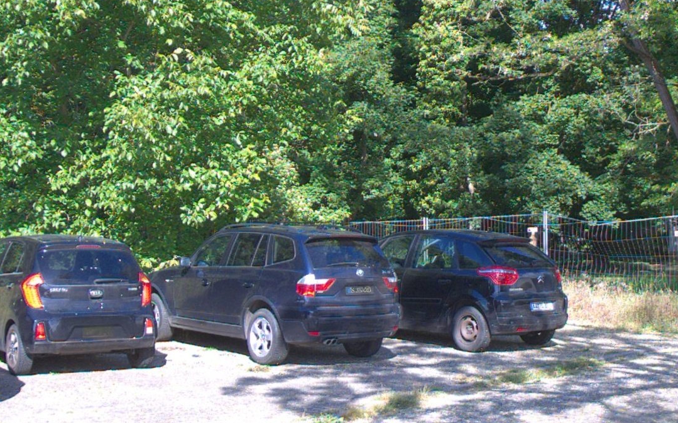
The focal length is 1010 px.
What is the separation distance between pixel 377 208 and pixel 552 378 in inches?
1028

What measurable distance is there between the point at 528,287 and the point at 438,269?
141 centimetres

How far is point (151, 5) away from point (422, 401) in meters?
11.0

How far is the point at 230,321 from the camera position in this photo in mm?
13257

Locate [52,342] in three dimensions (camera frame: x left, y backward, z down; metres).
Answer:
(3.05, -10.86, 1.33)

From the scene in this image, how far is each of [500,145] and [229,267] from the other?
27521mm

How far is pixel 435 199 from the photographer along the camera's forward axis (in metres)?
39.8

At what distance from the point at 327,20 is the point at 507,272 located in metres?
7.85

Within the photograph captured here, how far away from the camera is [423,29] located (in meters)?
39.4

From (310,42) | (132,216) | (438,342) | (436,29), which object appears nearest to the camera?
(438,342)

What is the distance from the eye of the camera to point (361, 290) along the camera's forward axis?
499 inches

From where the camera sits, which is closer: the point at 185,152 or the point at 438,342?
the point at 438,342

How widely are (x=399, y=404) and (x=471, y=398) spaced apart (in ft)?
2.81

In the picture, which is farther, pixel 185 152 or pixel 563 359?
pixel 185 152

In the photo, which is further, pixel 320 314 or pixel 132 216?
pixel 132 216

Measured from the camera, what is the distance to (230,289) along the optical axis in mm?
13082

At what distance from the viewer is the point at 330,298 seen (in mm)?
12175

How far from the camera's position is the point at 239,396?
10.2m

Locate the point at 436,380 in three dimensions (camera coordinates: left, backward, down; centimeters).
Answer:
(-112, -1154, 184)

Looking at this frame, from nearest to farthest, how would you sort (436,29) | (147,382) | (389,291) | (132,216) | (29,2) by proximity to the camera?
(147,382), (389,291), (29,2), (132,216), (436,29)

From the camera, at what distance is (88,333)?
36.6 ft

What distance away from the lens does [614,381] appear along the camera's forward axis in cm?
1139

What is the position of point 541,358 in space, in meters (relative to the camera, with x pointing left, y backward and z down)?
(-2.76, -13.69, 1.91)
